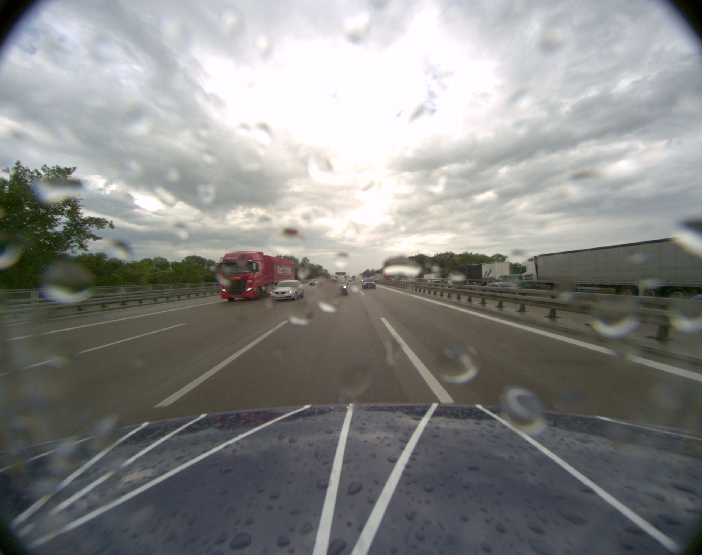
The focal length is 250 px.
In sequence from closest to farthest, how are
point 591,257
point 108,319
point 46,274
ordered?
1. point 108,319
2. point 591,257
3. point 46,274

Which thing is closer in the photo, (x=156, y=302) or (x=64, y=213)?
(x=156, y=302)

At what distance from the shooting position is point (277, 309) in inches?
532

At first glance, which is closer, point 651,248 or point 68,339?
point 68,339

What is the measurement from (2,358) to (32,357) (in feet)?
2.38

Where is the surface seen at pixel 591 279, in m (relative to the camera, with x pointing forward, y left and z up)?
(19.94, -19.31, 0.03)

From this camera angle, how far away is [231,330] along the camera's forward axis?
321 inches

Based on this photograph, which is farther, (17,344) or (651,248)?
(651,248)

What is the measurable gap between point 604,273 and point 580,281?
210 centimetres

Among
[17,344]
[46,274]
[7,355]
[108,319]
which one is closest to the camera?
[7,355]

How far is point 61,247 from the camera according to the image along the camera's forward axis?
21592 mm

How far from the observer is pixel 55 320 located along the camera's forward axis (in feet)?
39.2

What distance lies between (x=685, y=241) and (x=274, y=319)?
23165 millimetres

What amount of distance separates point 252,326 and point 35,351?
521cm

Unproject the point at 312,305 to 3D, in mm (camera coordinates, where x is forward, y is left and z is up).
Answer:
(15101, 2471, -1526)

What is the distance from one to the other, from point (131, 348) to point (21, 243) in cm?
2362

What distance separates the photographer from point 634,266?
1667cm

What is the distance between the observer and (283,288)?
18000mm

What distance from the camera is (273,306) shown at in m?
14.8

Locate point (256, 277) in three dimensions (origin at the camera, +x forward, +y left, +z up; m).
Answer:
(18.67, 7.26, 0.20)

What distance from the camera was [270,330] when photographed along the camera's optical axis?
8.08 metres

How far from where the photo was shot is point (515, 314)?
917 cm

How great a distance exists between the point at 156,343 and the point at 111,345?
124 cm
